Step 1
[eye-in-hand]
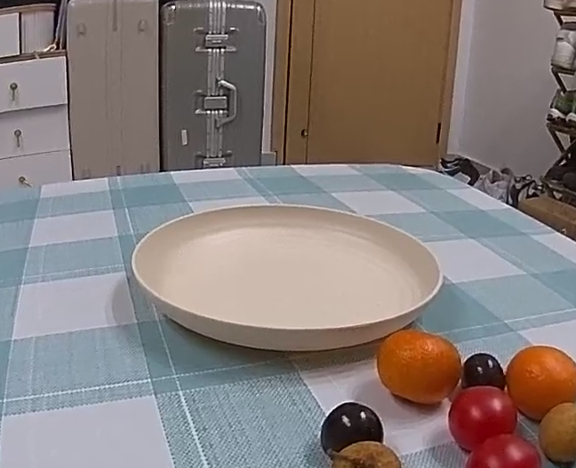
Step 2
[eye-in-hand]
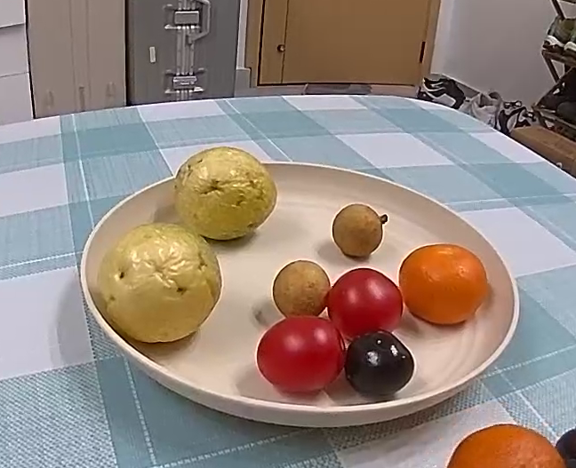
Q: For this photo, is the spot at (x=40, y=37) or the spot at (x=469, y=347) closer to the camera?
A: The spot at (x=469, y=347).
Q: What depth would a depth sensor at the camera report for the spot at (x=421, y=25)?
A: 10.2ft.
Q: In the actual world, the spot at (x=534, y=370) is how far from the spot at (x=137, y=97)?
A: 5.8ft.
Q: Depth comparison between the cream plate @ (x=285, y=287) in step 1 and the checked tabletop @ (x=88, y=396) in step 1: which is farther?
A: The cream plate.
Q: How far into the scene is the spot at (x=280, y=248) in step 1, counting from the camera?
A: 1.4ft.
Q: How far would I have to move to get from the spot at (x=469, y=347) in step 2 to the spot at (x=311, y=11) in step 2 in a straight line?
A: 9.2ft.
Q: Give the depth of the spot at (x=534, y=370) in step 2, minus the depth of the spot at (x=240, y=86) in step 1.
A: -5.7ft.
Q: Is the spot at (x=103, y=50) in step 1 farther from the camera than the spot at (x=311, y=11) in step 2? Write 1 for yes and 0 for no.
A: 0
